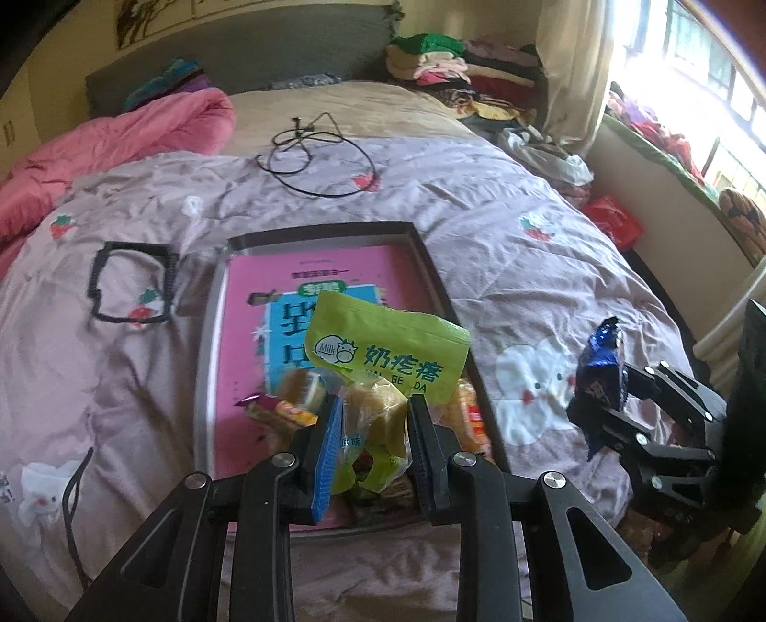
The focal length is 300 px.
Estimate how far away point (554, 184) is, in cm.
110.4
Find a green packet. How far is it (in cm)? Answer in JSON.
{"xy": [354, 338], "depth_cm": 13.4}
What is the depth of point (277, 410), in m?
0.183
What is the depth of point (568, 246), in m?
0.379
